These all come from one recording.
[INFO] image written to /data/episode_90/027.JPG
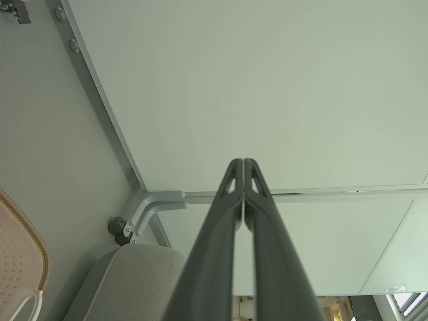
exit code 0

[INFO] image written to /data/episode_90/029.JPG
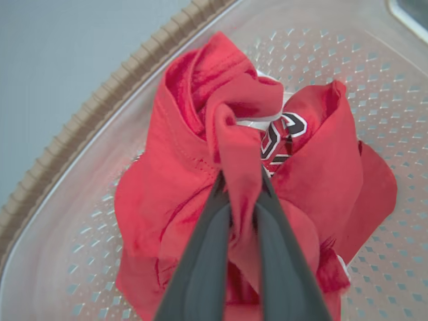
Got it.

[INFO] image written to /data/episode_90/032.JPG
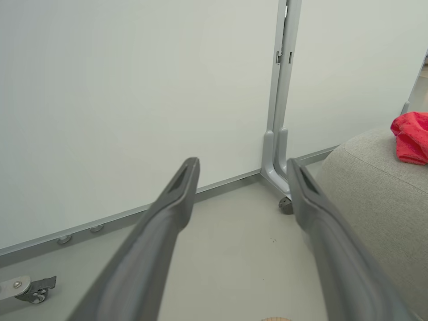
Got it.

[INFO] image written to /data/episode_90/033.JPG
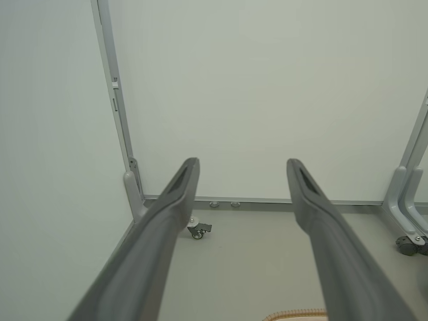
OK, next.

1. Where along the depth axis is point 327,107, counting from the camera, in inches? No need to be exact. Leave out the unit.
25
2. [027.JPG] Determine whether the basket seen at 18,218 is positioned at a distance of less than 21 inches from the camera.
yes
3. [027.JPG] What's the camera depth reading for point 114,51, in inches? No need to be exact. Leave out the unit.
24
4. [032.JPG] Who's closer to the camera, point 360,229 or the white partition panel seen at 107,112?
point 360,229
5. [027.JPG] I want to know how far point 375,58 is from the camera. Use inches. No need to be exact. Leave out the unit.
21
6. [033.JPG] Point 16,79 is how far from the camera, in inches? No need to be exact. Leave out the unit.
13
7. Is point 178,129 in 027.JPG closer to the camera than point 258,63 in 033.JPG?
no
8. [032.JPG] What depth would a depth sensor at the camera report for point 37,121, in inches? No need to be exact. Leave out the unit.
18
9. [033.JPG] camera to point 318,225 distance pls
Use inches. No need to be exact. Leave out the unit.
3
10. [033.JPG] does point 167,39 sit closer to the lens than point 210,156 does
yes
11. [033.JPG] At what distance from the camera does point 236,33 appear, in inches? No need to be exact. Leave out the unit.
22
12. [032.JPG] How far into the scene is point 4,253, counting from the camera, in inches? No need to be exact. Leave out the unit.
22
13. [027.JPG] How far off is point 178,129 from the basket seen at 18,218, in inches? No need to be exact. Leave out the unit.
18
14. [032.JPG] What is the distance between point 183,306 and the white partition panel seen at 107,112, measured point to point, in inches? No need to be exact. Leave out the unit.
19
